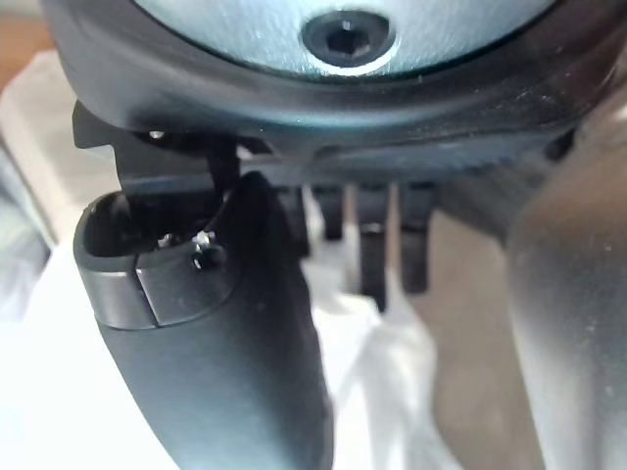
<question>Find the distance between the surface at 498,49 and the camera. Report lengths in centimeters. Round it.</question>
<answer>5 cm.</answer>
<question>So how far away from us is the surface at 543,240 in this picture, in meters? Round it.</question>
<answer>0.08 m.</answer>
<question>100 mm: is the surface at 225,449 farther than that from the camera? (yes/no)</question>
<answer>No.</answer>
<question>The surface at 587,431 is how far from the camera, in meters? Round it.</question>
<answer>0.09 m.</answer>
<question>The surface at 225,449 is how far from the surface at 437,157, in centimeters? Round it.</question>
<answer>8 cm.</answer>
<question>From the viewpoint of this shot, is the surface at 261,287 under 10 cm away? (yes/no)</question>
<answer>Yes.</answer>
